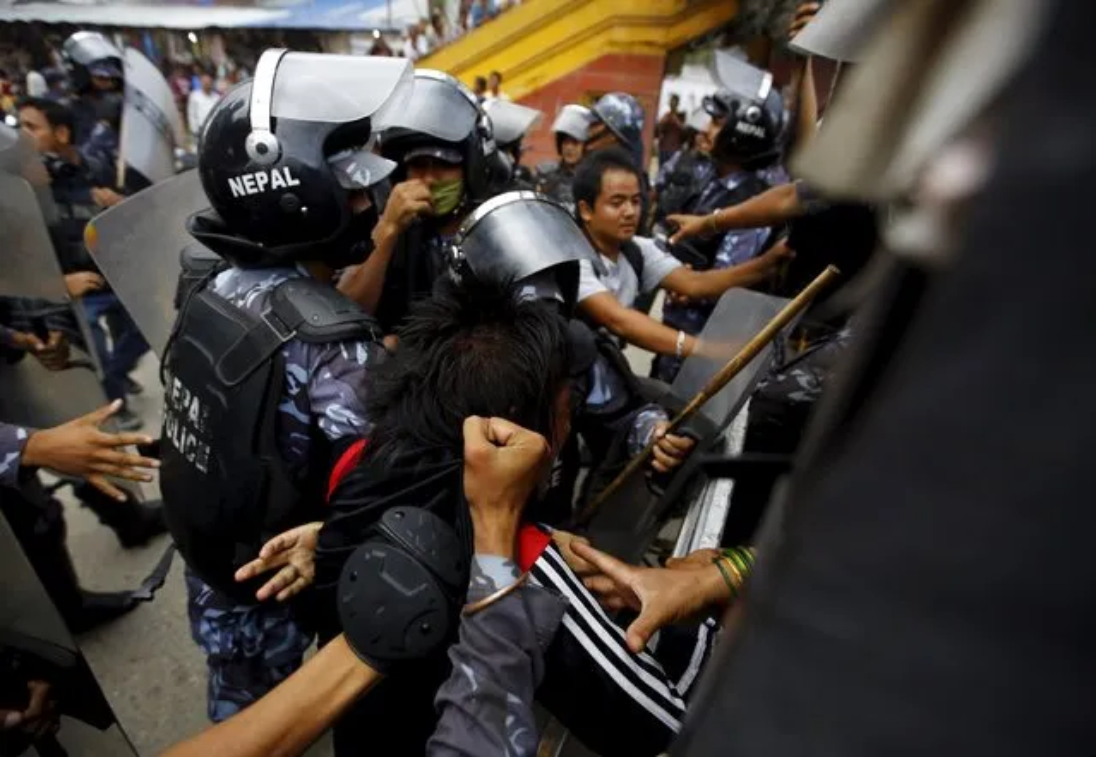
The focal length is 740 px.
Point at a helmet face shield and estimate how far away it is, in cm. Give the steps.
Location: (340, 88)
Opposite edges: (256, 86), (412, 86)
Span in pixels = 412 - 256 = 156 px
Physical span ≈ 24.9 cm
Distance from the camera = focal length × physical span / span in pixels = 740 × 24.9 / 156 = 118.1 cm
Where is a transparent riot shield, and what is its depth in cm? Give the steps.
Location: (709, 426)
Opposite edges: (623, 557), (764, 296)
Span in pixels = √((764 - 623)² + (557 - 296)²) = 297 px
Physical span ≈ 54.3 cm
Distance from the camera = focal length × physical span / span in pixels = 740 × 54.3 / 297 = 135.3 cm
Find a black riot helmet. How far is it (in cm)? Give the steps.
Location: (297, 158)
Opposite edges: (232, 261), (361, 57)
Span in pixels = √((361 - 232)² + (261 - 57)²) = 241 px
Physical span ≈ 37.1 cm
Distance from the camera = focal length × physical span / span in pixels = 740 × 37.1 / 241 = 113.9 cm
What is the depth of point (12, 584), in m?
0.920
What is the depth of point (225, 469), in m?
1.041
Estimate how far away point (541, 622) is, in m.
0.777
